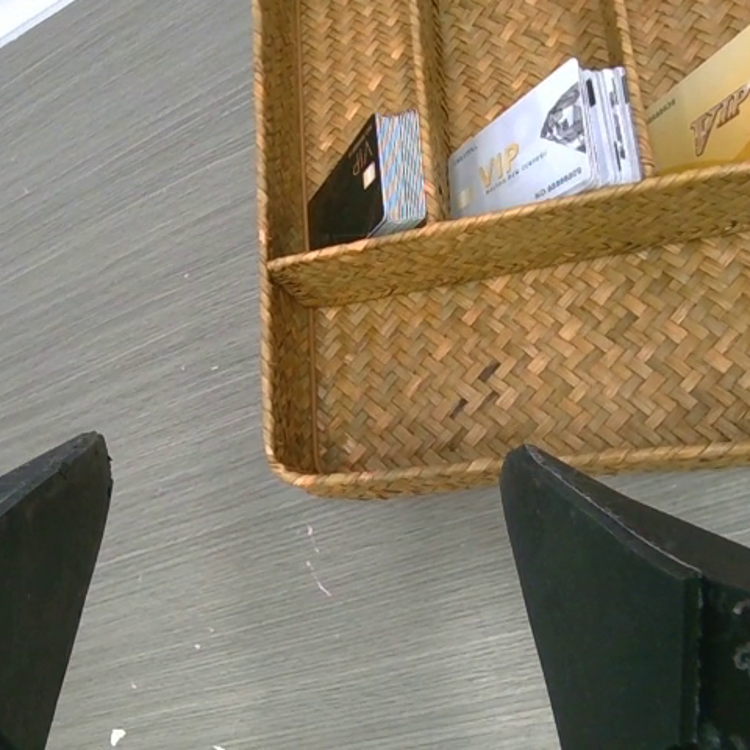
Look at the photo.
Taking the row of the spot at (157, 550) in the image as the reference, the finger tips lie above it.
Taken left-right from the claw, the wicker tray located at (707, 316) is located 17.1 centimetres to the right.
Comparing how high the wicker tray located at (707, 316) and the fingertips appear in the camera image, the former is higher.
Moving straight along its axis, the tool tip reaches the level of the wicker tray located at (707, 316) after 12.4 centimetres.
